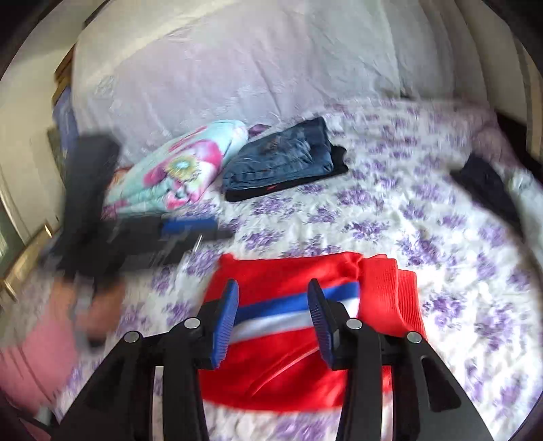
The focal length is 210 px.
Which one is farther, camera-wise: the point at (403,214) or the colourful rolled blanket at (176,170)? Answer: colourful rolled blanket at (176,170)
Tell me the distance from the viewpoint to the white pillows at (238,68). Give it in centimeters. Leave out the unit. Answer: 56.4
which one closer to camera, the point at (277,58) or the point at (143,298)? Answer: point at (143,298)
Straight-line distance, the white pillows at (238,68) to the point at (410,126), in centimeters? Leave out the unit. Answer: 59.9
Compute the depth of the point at (177,190) in camera coordinates. Give it in centimeters. Leave out the unit. Answer: 43.8
How far does the camera sit from the point at (353,107), in centimeters? Leave out the unit. Answer: 52.9
